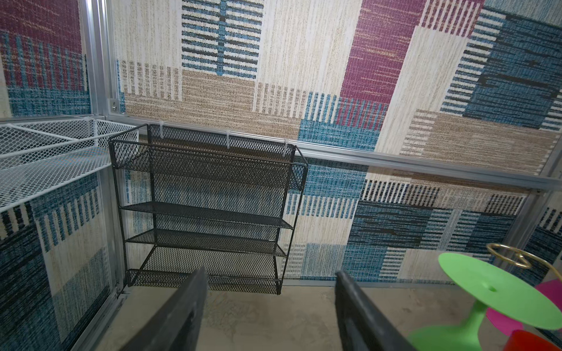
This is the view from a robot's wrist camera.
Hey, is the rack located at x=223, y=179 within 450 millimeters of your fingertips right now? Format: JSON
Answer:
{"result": true}
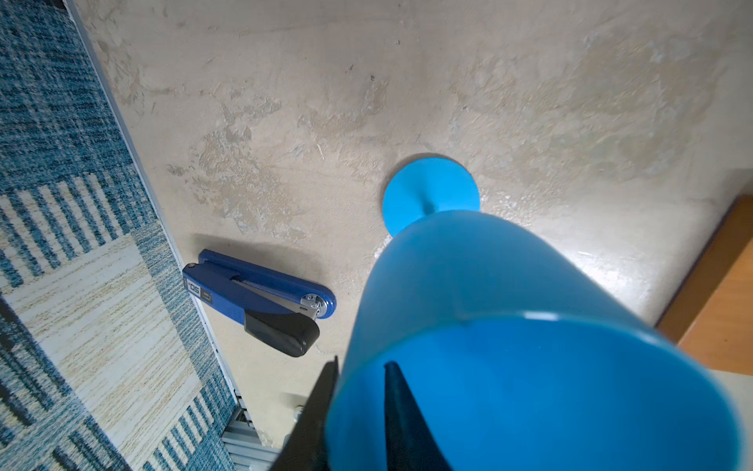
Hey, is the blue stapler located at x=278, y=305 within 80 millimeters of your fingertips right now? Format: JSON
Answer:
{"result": false}
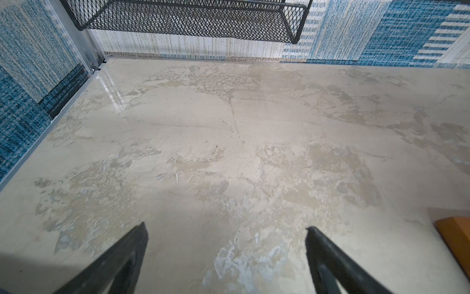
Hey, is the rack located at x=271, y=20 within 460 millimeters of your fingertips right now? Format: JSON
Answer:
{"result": true}
